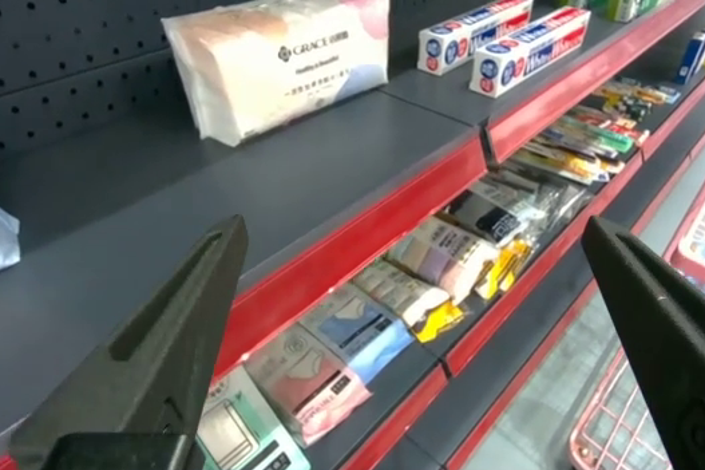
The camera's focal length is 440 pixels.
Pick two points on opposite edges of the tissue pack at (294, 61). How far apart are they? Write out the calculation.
Physical size: about 21.2 cm
Opposite edges: (183, 85), (387, 41)
Apparent size = sqrt((387 - 183)^2 + (85 - 41)^2) = 209 px
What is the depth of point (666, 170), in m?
1.746
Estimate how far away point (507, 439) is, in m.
1.146
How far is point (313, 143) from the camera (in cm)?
41.8
